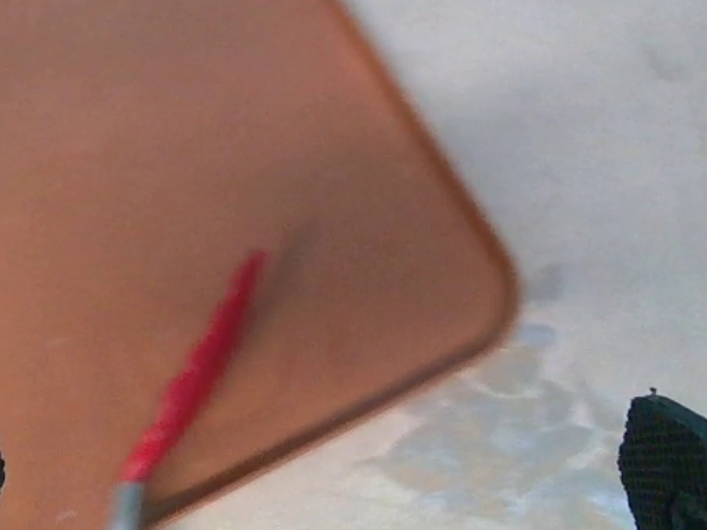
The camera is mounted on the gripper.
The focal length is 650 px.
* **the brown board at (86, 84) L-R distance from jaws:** left: 11.3 cm
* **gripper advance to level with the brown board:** 24.7 cm
